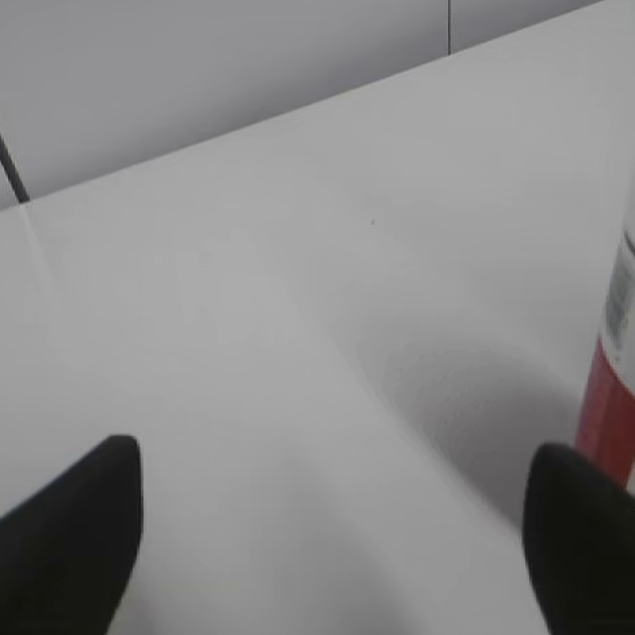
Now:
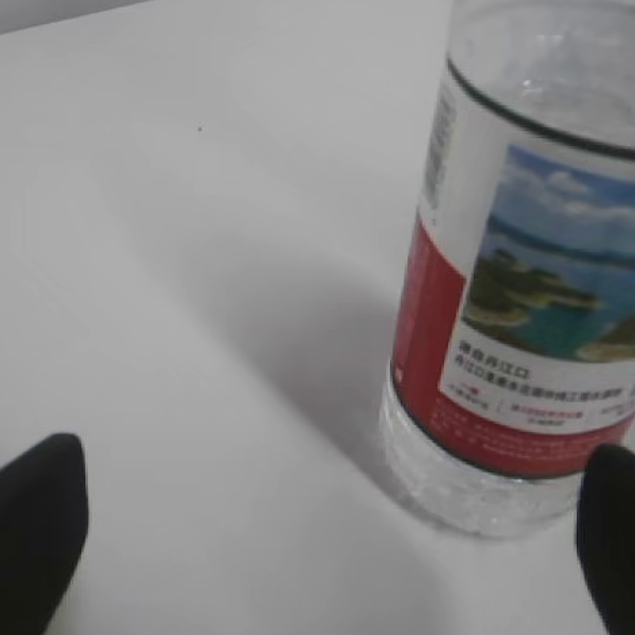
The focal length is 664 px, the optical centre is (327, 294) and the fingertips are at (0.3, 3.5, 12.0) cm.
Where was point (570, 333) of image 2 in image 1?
out of view
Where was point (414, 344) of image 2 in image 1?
[600, 454]
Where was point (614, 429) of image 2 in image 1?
out of view
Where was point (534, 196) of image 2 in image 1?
out of view
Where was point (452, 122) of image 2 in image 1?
[633, 287]
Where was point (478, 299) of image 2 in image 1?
out of view
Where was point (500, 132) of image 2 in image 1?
out of view
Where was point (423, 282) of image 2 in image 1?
[606, 403]
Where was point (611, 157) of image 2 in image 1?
out of view
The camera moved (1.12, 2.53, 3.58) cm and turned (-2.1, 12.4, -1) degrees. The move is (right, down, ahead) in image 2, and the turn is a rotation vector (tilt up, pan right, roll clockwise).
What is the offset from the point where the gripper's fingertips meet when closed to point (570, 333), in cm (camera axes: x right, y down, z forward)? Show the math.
Match in image 1: out of view, so can't triangulate
Depth by eye: about 12.8 cm
Right of the camera = (x - centre x) * depth / focal length = (570 - 327) * 12.8 / 664 = 4.7 cm
Down from the camera = (y - centre y) * depth / focal length = (333 - 294) * 12.8 / 664 = 0.8 cm
Offset = (right, down, depth) - fingertips = (4.7, 0.8, 12.8) - (0.3, 3.5, 12.0) = (4.4, -2.7, 0.8) cm
Between the fingers? no
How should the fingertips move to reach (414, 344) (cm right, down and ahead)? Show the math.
Match in image 1: (600, 454)
Lens distortion: small
With the camera's turn undone = (600, 454) rotated by (2.1, -12.4, 1) degrees = (440, 423)
Parallax in y = 423 - 344 = 79 px
Pixels from centre = 423 - 294 = 129 px
Depth = (focal length * move down - pixels from centre * move ahead) / parallax = (664 * 2.53 - 129 * 3.58) / 79 = (1679.92 - 461.82) / 79 = 1218.1 / 79 = 15.4 cm
Right of the camera = (x - centre x) * depth / focal length = (414 - 327) * 15.4 / 664 = 2.0 cm
Down from the camera = (y - centre y) * depth / focal length = (344 - 294) * 15.4 / 664 = 1.2 cm
Offset = (right, down, depth) - fingertips = (2.0, 1.2, 15.4) - (0.3, 3.5, 12.0) = (1.7, -2.3, 3.4) cm
Between the fingers? no
